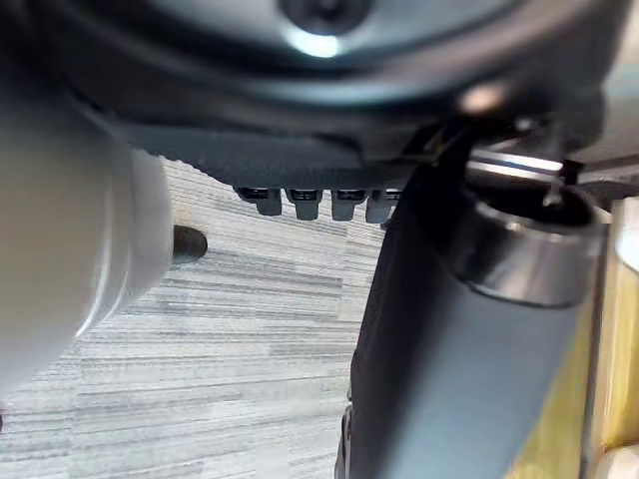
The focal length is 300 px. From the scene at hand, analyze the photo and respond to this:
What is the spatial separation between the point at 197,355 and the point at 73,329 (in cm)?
42.1

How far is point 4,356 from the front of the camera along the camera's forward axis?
4.33 inches

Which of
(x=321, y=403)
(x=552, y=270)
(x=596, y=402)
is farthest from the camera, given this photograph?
(x=321, y=403)

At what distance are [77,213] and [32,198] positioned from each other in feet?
0.08

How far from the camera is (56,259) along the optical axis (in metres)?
0.12

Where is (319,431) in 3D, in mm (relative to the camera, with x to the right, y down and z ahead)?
(-29, 394, 662)

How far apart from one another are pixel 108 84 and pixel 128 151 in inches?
5.42

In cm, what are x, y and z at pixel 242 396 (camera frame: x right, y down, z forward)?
(-17.3, 27.3, 57.2)

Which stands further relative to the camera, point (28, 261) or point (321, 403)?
point (321, 403)

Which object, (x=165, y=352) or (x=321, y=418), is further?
(x=321, y=418)

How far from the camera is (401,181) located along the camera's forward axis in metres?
0.06

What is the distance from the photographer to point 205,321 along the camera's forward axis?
21.02 inches

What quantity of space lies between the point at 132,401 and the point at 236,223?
33.9cm

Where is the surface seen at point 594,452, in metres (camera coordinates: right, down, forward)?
(0.337, 0.254, 0.372)

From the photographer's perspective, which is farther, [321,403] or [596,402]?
[321,403]

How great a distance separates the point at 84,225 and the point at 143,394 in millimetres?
478

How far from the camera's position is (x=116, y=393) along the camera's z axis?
1.538 feet

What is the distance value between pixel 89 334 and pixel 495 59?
1.919 ft

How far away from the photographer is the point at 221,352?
550 mm

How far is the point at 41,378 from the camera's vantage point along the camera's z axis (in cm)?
42.1

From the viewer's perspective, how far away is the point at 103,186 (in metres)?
0.14

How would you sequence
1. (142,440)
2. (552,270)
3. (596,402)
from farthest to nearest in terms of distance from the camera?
(142,440), (596,402), (552,270)

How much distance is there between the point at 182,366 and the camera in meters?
0.52
